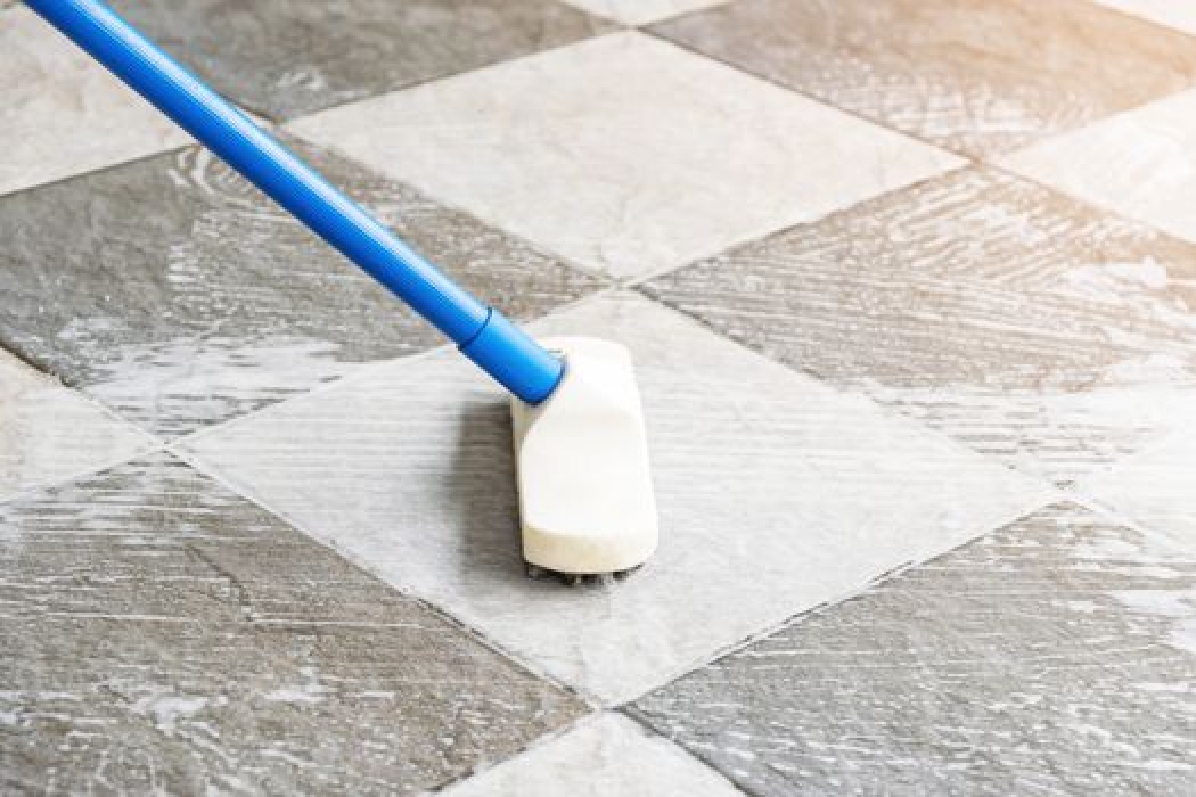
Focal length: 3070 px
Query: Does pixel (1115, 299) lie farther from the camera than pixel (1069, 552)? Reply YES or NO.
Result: YES
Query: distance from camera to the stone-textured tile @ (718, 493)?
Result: About 148 cm
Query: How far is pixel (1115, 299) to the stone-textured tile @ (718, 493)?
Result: About 31 cm
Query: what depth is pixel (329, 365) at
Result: About 158 cm
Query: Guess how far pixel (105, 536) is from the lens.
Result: About 142 cm
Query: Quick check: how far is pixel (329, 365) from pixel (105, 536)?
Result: About 20 cm
